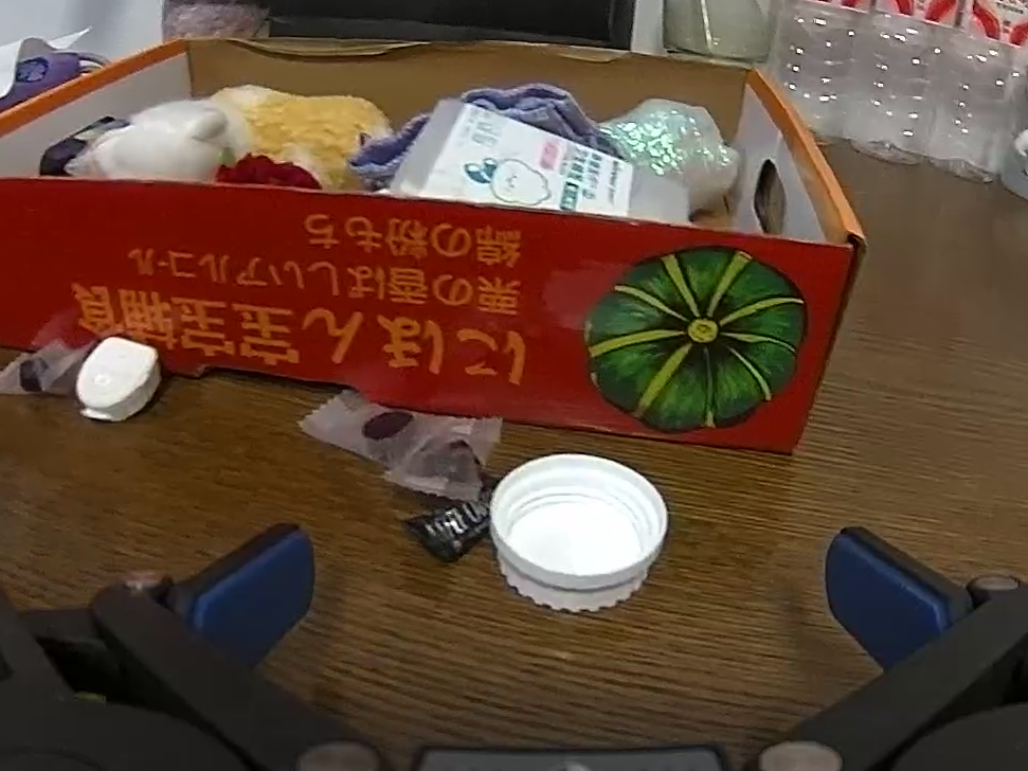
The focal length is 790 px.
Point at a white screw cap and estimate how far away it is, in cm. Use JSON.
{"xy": [579, 532], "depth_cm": 17.6}
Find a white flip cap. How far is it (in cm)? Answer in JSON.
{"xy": [115, 380], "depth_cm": 21.5}
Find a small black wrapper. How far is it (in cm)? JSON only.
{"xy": [449, 529], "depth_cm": 18.5}
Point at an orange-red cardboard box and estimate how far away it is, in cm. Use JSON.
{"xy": [380, 304], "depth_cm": 21.3}
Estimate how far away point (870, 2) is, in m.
0.484
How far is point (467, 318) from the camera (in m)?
0.213
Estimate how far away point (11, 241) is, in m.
0.213
